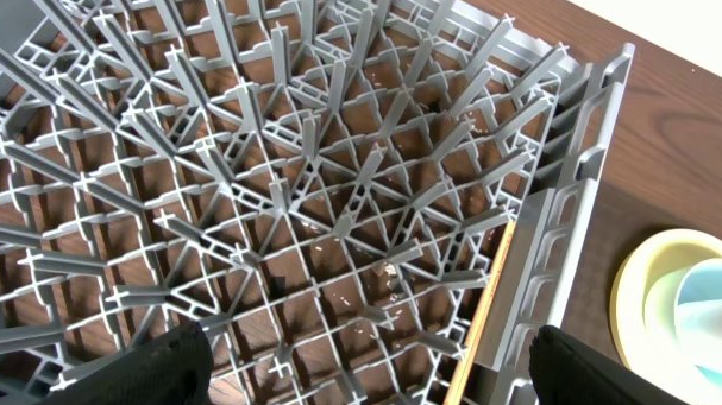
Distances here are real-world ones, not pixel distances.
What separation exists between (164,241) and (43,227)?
94mm

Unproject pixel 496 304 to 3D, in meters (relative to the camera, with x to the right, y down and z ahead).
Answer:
(0.117, 0.088, 0.329)

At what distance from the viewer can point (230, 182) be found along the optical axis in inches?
12.83

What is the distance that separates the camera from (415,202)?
346mm

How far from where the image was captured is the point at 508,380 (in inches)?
10.70

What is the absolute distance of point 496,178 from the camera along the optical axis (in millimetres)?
351

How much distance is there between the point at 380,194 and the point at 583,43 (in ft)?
1.051

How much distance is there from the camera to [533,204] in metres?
0.348

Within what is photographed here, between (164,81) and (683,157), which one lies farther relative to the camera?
(683,157)

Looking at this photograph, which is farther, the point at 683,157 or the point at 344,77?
the point at 683,157

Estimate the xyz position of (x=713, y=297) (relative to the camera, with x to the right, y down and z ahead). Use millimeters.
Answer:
(336, 91, 355)

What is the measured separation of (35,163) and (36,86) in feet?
0.251

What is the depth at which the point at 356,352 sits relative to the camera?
0.329 meters

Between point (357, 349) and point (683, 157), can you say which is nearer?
point (357, 349)

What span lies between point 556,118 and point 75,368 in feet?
1.544

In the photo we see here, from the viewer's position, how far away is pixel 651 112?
44.1cm

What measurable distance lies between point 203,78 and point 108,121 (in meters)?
0.087

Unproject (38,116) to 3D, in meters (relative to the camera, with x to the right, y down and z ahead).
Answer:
(-0.274, -0.073, 0.333)

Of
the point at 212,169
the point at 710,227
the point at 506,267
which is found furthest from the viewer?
the point at 710,227

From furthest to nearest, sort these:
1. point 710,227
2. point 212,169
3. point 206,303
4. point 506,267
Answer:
point 710,227
point 506,267
point 206,303
point 212,169

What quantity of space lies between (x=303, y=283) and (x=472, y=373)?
0.537 ft

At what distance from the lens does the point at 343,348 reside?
1.078ft

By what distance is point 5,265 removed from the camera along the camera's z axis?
303 mm
